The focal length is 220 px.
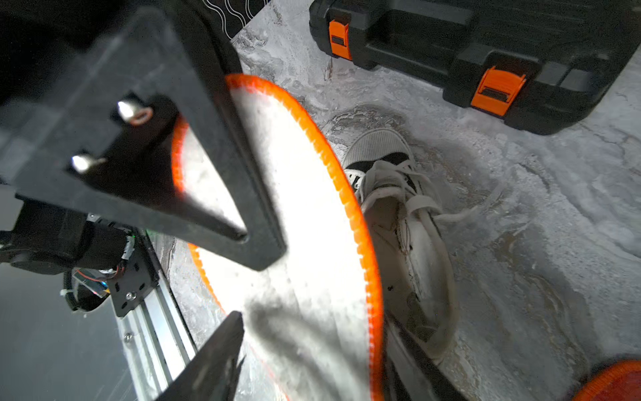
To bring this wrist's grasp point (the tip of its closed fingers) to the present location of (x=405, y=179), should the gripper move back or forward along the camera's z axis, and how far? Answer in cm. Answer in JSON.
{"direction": "forward", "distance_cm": 13.5}

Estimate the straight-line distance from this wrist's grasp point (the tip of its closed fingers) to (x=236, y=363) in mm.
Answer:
31

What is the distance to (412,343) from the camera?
7.3 cm

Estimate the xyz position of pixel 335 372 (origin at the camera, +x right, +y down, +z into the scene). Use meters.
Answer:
(0.010, 0.066, 0.090)

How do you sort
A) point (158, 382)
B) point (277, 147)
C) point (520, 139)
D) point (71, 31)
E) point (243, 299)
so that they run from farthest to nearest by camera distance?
1. point (158, 382)
2. point (520, 139)
3. point (243, 299)
4. point (277, 147)
5. point (71, 31)

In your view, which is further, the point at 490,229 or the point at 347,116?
the point at 347,116

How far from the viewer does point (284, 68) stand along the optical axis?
0.43 meters

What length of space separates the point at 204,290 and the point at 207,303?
0.060ft

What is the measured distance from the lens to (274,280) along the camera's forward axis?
95 mm

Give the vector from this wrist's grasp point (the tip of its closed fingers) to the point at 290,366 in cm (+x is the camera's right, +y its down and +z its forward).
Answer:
(-1.0, 2.2, 0.8)

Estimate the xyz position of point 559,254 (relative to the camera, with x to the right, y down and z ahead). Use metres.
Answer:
(0.236, 0.052, 0.212)

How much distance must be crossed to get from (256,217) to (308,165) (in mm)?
25

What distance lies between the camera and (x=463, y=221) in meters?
0.25

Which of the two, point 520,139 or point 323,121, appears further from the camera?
point 323,121

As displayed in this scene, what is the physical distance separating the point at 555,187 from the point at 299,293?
0.30 metres

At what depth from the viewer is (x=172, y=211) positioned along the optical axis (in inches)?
3.16

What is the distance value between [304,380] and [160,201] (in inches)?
3.67

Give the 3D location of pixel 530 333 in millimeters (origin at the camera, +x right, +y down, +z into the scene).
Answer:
(196, 114, 199)

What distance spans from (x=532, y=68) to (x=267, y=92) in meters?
0.27

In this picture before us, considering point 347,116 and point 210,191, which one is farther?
point 347,116

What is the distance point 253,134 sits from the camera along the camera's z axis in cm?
7.9

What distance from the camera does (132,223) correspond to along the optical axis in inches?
3.04

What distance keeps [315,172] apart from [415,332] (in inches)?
7.77

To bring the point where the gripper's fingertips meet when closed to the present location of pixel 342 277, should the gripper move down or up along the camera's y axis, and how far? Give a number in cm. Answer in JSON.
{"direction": "up", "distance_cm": 2.4}

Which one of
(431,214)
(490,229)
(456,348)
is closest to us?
(431,214)

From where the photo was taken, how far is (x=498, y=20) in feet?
0.77

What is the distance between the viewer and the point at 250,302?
0.10 meters
